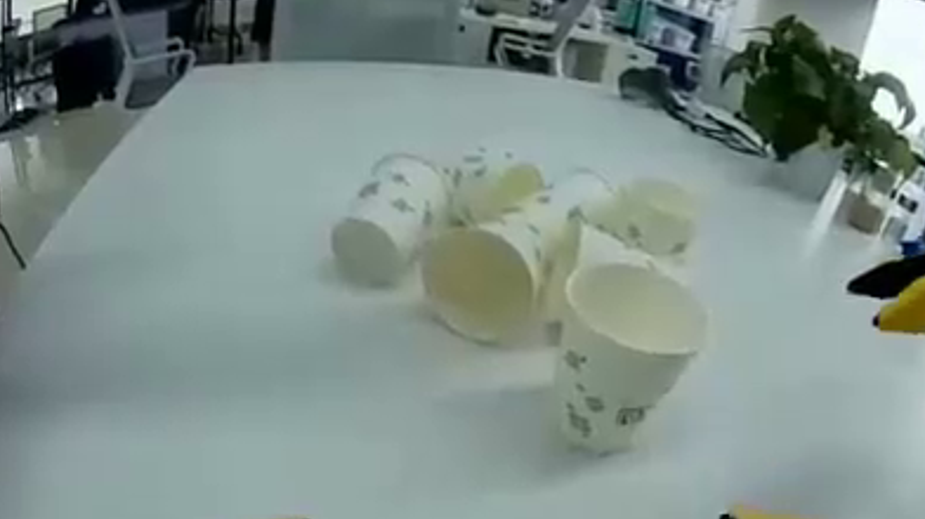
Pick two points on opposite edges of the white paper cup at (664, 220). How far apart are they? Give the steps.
Physical size ≈ 6.2 cm
Opposite edges: (617, 197), (693, 235)
Apparent size = √((693 − 617)² + (235 − 197)²) = 85 px
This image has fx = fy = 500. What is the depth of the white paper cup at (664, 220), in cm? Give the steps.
Depth = focal length × physical size / apparent size = 500 × 6.2 / 85 = 36.5 cm
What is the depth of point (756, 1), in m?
4.960
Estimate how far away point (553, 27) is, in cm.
276.0
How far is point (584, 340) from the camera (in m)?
0.218
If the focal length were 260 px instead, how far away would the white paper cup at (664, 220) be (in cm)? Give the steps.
Depth = focal length × physical size / apparent size = 260 × 6.2 / 85 = 19.0 cm
